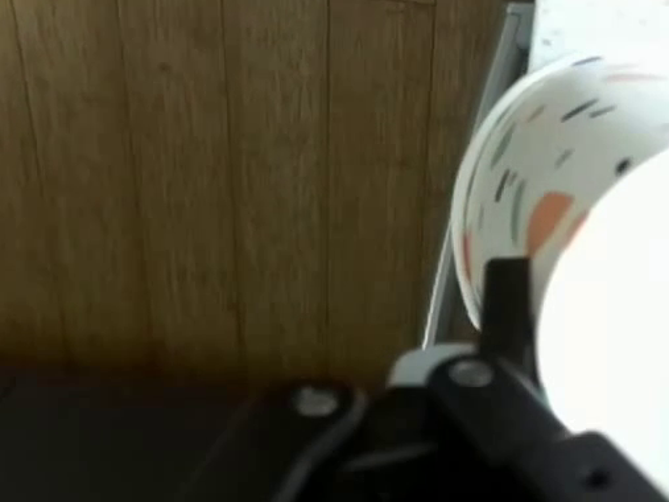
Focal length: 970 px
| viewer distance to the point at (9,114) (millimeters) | 1473 |
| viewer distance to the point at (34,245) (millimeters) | 1585 |
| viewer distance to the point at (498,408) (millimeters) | 114 |
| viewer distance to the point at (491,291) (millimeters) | 148 |
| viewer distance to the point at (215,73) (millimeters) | 1370 |
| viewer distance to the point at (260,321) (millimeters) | 1583 |
